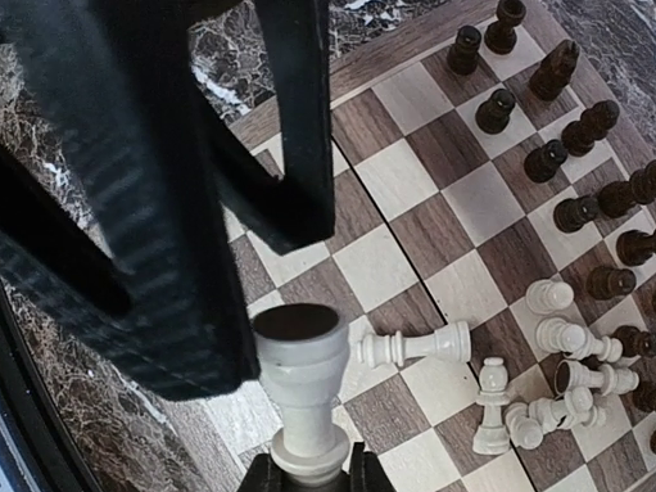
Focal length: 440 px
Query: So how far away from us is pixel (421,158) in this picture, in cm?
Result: 19.9 cm
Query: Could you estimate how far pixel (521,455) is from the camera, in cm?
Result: 17.8 cm
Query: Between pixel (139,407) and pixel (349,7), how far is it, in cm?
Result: 27.1 cm
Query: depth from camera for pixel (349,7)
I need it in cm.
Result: 24.0 cm
